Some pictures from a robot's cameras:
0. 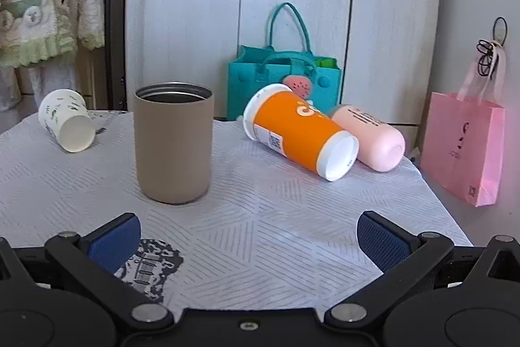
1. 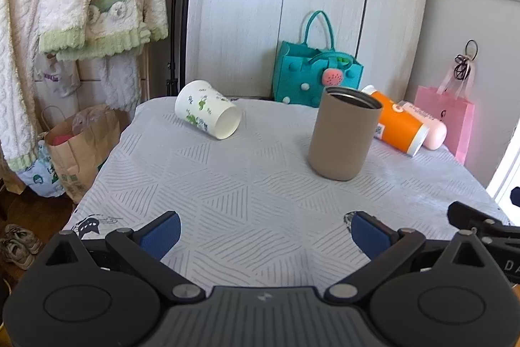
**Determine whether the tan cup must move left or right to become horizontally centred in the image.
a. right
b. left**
b.

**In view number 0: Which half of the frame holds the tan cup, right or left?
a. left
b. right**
a.

